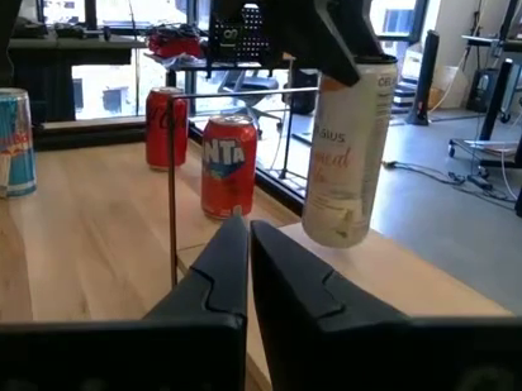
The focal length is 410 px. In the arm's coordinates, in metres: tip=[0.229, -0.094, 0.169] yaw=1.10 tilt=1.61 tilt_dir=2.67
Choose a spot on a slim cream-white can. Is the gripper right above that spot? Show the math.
Slim cream-white can: pixel (350, 144)
Spot straight below the gripper: below the image
Offset right in the image: about 0.090 m
Offset up in the image: about 0.198 m
Image right, in the arm's axes = (cos(yaw), sin(yaw)) = (cos(1.10), sin(1.10)) = (0.454, 0.891)
Image up, in the arm's axes = (-sin(yaw), cos(yaw)) = (-0.891, 0.454)
Move = offset right * image right + offset up * image up = 0.090 * (0.454, 0.891) + 0.198 * (-0.891, 0.454) = (-0.136, 0.170) m
Target = tip + move = (0.229, -0.094) + (-0.136, 0.170) = (0.093, 0.076) m
Length of the move = sqrt((-0.136)^2 + 0.170^2) = 0.218 m
Lined up (within 0.02 m)? 0.218 >= 0.02, so no
